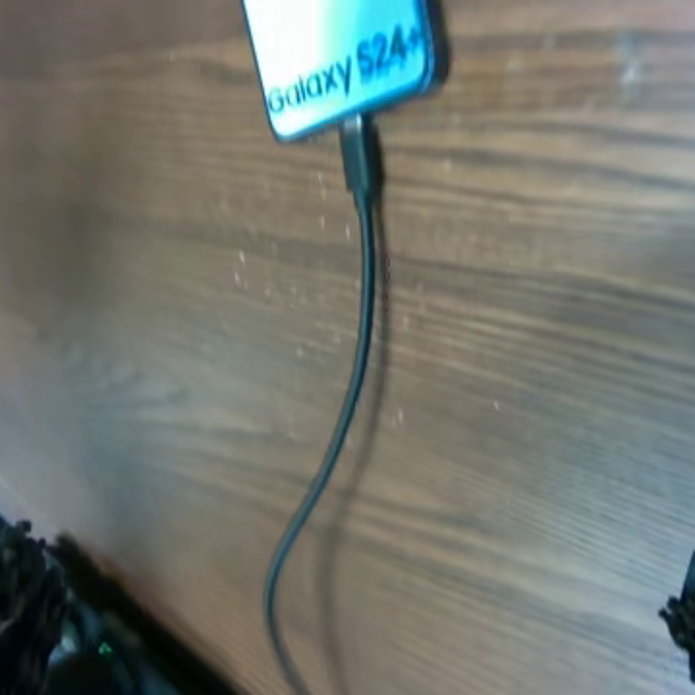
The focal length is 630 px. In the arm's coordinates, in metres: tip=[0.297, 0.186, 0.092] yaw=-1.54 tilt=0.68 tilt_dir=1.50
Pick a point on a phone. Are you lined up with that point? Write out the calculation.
Phone: pixel (350, 56)
Spot straight below the gripper: (625, 368)
Gap right in the picture ≈ -0.093 m
Gap up in the picture ≈ 0.081 m
Picture right, in the arm's axes = (cos(yaw), sin(yaw)) = (cos(-1.54), sin(-1.54)) = (0.031, -1.000)
Picture up, in the arm's axes = (-sin(yaw), cos(yaw)) = (1.000, 0.031)
Move = gap right · picture right + gap up · picture up = -0.093 · (0.031, -1.000) + 0.081 · (1.000, 0.031) = (0.078, 0.096) m
Target = tip + move = (0.297, 0.186) + (0.078, 0.096) = (0.375, 0.282) m
Distance to move = √(0.078² + 0.096²) = 0.124 m
Lined up (within 0.02 m)? 0.124 ≥ 0.02, so no
